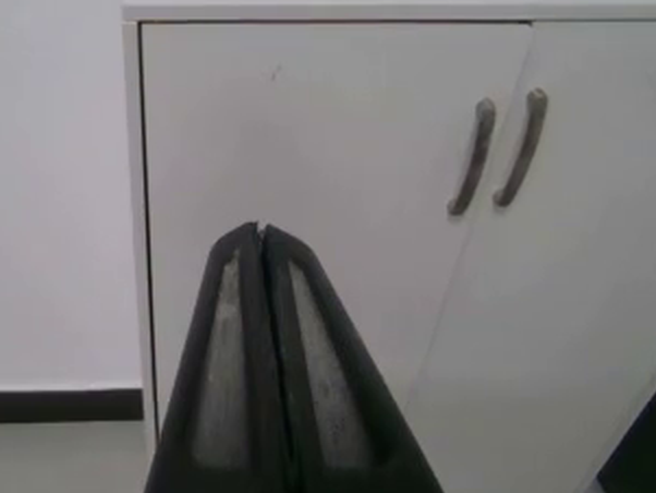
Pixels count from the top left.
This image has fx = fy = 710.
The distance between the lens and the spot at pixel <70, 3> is 68.5 cm.
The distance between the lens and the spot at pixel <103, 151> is 79.4 cm.
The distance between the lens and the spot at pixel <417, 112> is 51.0 cm.
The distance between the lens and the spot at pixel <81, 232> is 85.9 cm.
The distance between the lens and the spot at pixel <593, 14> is 49.4 cm.
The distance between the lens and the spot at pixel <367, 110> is 49.9 cm.
